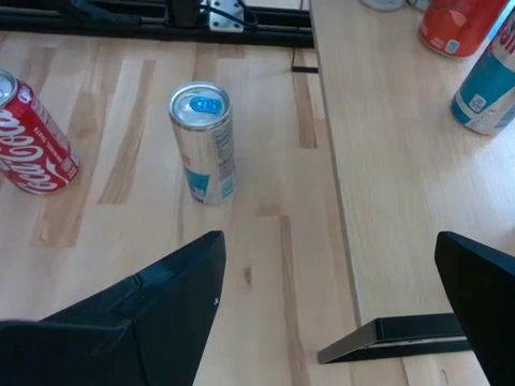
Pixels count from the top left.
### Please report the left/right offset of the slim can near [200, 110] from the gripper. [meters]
0.101 meters to the left

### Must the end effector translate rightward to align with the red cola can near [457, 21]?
yes

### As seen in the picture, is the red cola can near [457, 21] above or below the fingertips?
above

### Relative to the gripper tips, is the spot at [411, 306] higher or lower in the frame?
lower

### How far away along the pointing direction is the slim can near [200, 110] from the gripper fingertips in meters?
0.200 meters

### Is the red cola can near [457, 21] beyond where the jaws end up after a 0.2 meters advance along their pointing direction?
yes

